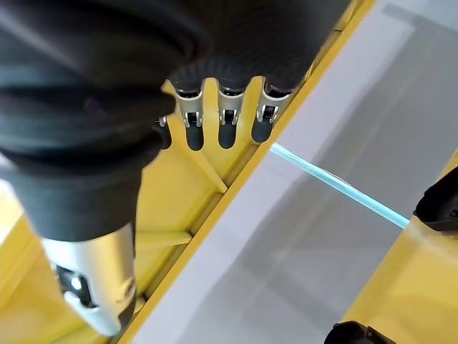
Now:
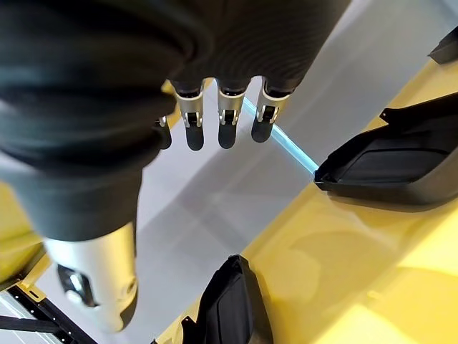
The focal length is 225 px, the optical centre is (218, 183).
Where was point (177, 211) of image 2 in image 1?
[239, 275]
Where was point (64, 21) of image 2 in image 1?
on the gripper
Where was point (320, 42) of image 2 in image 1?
on the gripper
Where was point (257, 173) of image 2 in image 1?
[322, 224]
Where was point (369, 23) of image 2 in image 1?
[404, 68]
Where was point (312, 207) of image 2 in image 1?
[430, 251]
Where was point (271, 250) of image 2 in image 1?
[393, 310]
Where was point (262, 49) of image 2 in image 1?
on the gripper
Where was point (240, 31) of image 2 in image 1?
on the gripper
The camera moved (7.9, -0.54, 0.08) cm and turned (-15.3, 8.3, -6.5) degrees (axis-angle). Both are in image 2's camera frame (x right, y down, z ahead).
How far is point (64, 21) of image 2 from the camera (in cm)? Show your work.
In image 1: it moves with the camera, so can't triangulate
Depth ≈ 3.9 cm
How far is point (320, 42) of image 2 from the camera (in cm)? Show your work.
In image 1: it moves with the camera, so can't triangulate
Depth ≈ 7.8 cm
